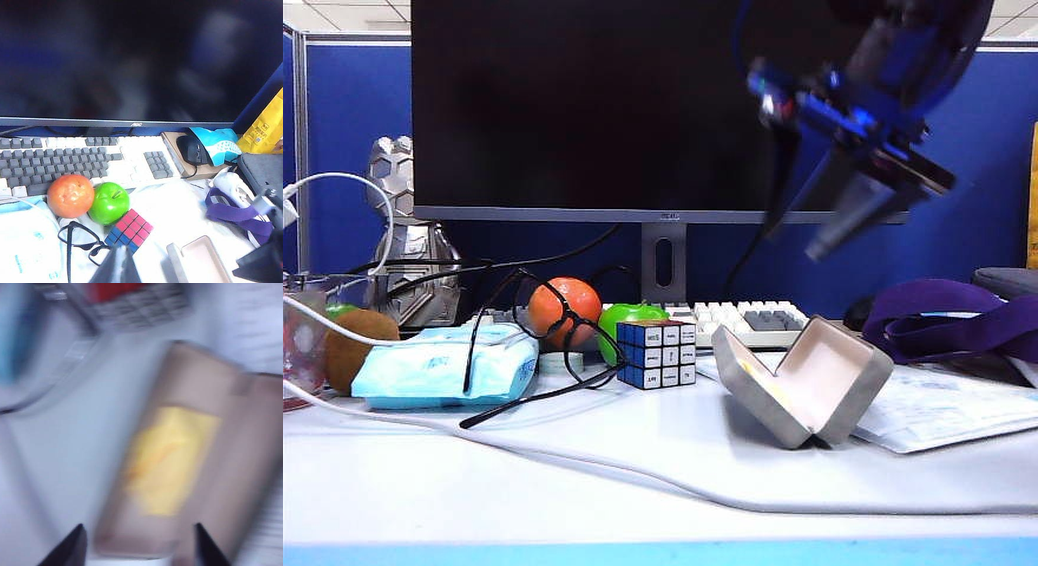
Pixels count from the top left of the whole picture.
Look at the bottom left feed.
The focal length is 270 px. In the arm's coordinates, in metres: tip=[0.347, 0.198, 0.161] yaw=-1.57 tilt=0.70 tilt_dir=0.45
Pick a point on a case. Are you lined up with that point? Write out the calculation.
Case: at (209, 454)
Spot straight below the gripper: (209, 483)
Gap right in the picture ≈ 0.000 m
Gap up in the picture ≈ 0.022 m
Picture right, in the arm's axes = (cos(yaw), sin(yaw)) = (cos(-1.57), sin(-1.57)) = (0.001, -1.000)
Picture up, in the arm's axes = (-sin(yaw), cos(yaw)) = (1.000, 0.001)
Move = gap right * picture right + gap up * picture up = 0.000 * (0.001, -1.000) + 0.022 * (1.000, 0.001) = (0.022, 0.000) m
Goal = tip + move = (0.347, 0.198) + (0.022, 0.000) = (0.369, 0.198) m
Length of the move = sqrt(0.022^2 + 0.000^2) = 0.022 m
Lined up (within 0.02 m)? 0.022 >= 0.02, so no
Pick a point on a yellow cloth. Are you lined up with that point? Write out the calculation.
Yellow cloth: at (168, 460)
Spot straight below the gripper: (209, 483)
Gap right in the picture ≈ -0.031 m
Gap up in the picture ≈ 0.016 m
Picture right, in the arm's axes = (cos(yaw), sin(yaw)) = (cos(-1.57), sin(-1.57)) = (0.001, -1.000)
Picture up, in the arm's axes = (-sin(yaw), cos(yaw)) = (1.000, 0.001)
Move = gap right * picture right + gap up * picture up = -0.031 * (0.001, -1.000) + 0.016 * (1.000, 0.001) = (0.016, 0.031) m
Goal = tip + move = (0.347, 0.198) + (0.016, 0.031) = (0.363, 0.229) m
Length of the move = sqrt(0.016^2 + 0.031^2) = 0.035 m
Lined up (within 0.02 m)? 0.035 >= 0.02, so no
